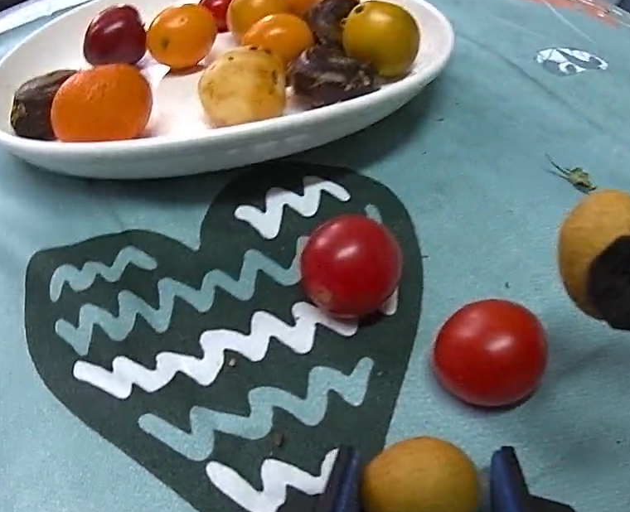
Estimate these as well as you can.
In this picture, how far from the camera is point (17, 427)? Answer in cm.
=> 13.1 centimeters
Point (115, 127): how much farther than point (110, 506)? Answer in cm.
=> 7.8 centimeters
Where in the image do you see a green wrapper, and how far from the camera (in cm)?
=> can't see any green wrapper
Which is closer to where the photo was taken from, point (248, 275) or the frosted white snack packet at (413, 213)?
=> no frosted white snack packet in view
Give the pixel coordinates of a fruit plate.
=> (225, 148)
